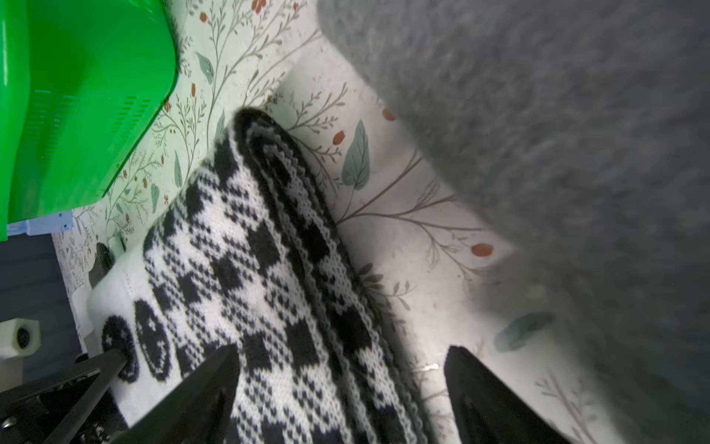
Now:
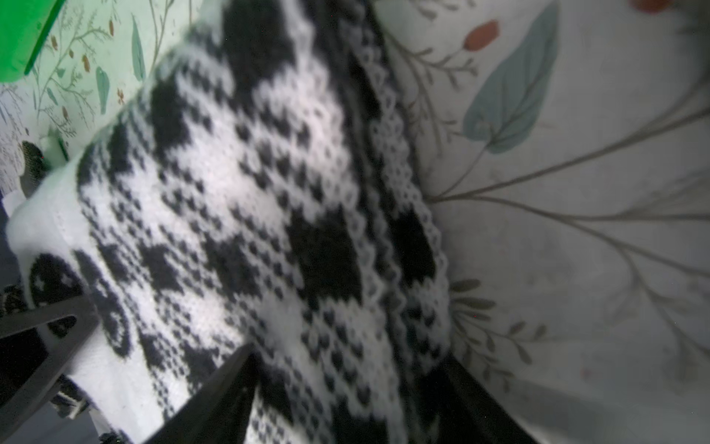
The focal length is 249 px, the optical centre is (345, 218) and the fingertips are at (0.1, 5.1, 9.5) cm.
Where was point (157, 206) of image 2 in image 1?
[188, 248]
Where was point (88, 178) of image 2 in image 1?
[151, 245]
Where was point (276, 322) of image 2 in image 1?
[251, 297]
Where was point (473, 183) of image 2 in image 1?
[354, 207]
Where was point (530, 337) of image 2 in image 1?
[404, 291]
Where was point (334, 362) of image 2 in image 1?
[279, 301]
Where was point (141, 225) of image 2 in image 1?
[179, 263]
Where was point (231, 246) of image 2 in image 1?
[225, 258]
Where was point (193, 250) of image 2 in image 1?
[206, 268]
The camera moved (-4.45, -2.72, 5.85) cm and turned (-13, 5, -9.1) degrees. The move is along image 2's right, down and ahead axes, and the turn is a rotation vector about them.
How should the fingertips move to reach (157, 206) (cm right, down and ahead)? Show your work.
In image 1: (188, 248)
Lens distortion: small, but non-square pixels can throw off triangulation
Depth ~ 8.6 cm
Right of the camera = (x - centre x) * depth / focal length = (157 - 345) * 8.6 / 249 = -6.5 cm
Down from the camera = (y - centre y) * depth / focal length = (206 - 218) * 8.6 / 249 = -0.4 cm
From the fingertips = (right, down, depth) - fingertips = (-6.5, -0.4, 8.6) - (0.1, 5.1, 9.5) = (-6.6, -5.5, -0.9) cm
Is that point where the fingertips would close? no
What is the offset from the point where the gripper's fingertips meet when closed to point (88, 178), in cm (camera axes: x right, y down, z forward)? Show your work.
In image 1: (151, 245)
Lens distortion: small
With the camera's turn undone = (151, 245) rotated by (13, -5, 9.1) degrees = (113, 152)
Disparity in y = 152 - 178 = -26 px
Pixels from centre = 152 - 218 = -66 px
Depth = (focal length * move down - pixels from centre * move ahead) / disparity = (249 * (-2.72) - (-66) * 5.85) / (-26) = (-677.28 - (-386.1)) / (-26) = -291.18 / (-26) = 11.2 cm
Right of the camera = (x - centre x) * depth / focal length = (88 - 345) * 11.2 / 249 = -11.6 cm
Down from the camera = (y - centre y) * depth / focal length = (178 - 218) * 11.2 / 249 = -1.8 cm
From the fingertips = (right, down, depth) - fingertips = (-11.6, -1.8, 11.2) - (0.1, 5.1, 9.5) = (-11.7, -6.9, 1.7) cm
Is that point where the fingertips would close? no
